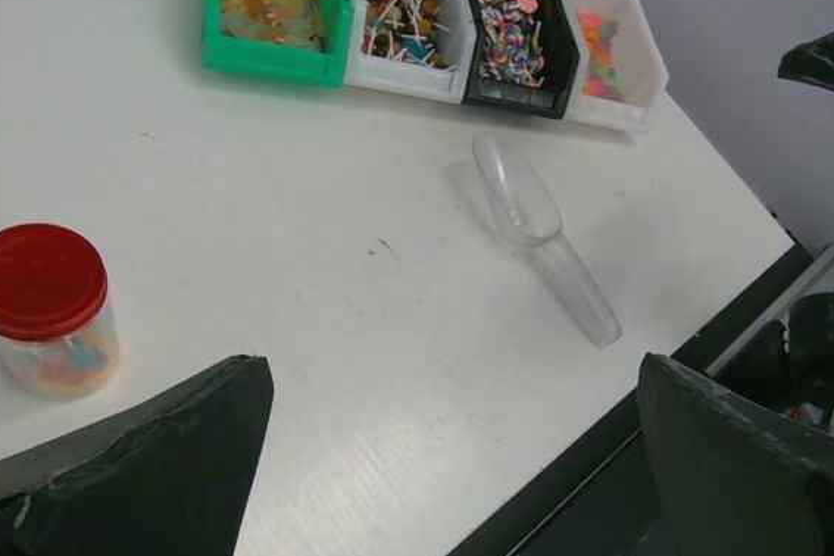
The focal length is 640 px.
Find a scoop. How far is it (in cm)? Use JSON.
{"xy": [524, 211], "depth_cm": 61.5}
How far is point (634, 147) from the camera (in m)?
0.760
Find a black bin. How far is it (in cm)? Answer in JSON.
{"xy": [542, 100], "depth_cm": 67.2}
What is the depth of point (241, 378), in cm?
13.0
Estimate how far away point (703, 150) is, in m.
0.809
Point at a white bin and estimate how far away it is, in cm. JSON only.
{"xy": [372, 71], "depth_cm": 59.1}
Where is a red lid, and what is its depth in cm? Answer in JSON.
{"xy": [34, 272], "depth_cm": 32.8}
